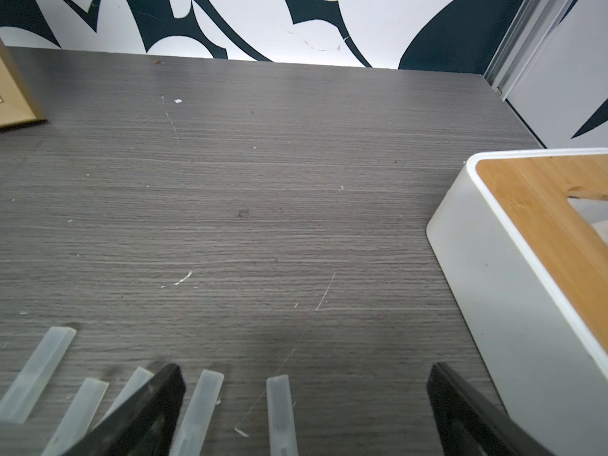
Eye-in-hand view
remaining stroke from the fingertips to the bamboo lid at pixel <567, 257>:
4.0 centimetres
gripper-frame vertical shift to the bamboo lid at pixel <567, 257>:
Up: 2.4 centimetres
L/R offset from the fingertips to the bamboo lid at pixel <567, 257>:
Right: 12.0 centimetres
